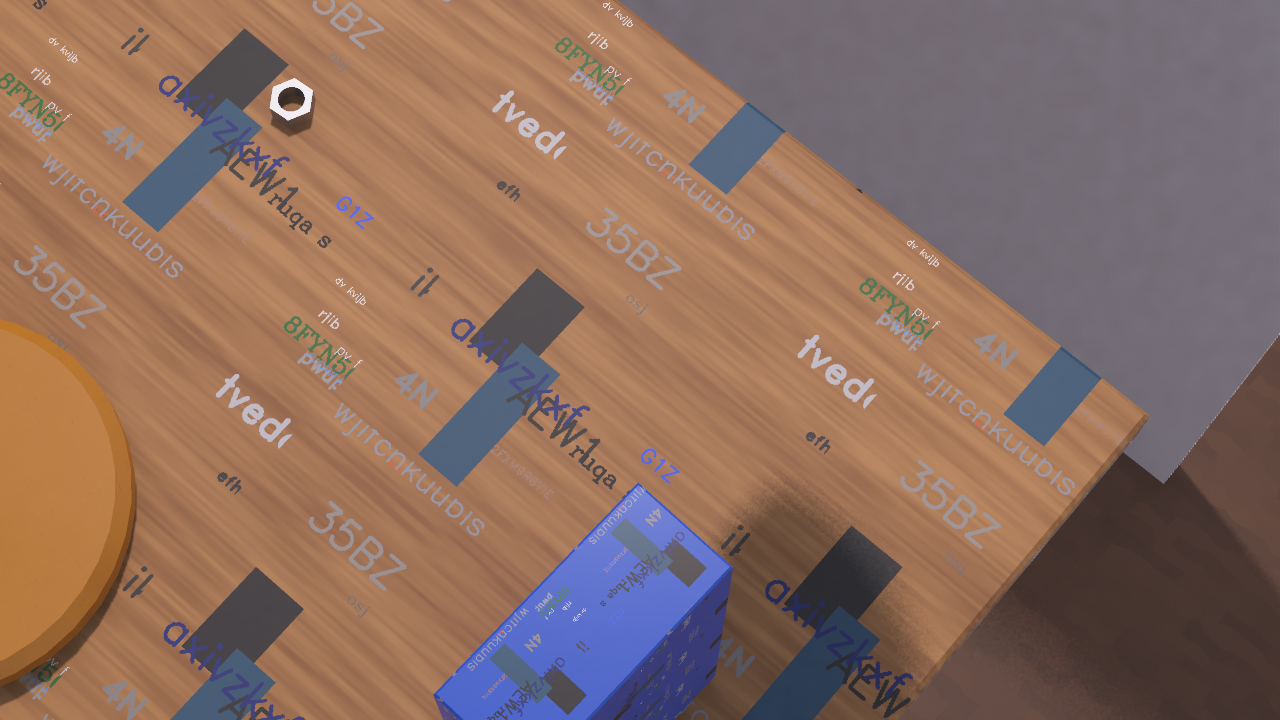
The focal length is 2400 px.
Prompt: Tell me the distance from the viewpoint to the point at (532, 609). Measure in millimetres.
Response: Roughly 722 millimeters from the viewpoint.

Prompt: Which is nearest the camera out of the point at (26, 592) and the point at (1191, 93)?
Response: The point at (26, 592) is the nearer one.

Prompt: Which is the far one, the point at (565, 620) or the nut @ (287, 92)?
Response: I think the nut @ (287, 92).

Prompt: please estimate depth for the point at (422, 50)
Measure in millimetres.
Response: Depth: 967 millimeters.

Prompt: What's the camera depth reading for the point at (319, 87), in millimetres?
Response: Somewhere near 961 millimeters.

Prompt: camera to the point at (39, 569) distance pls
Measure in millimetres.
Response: Roughly 879 millimeters.

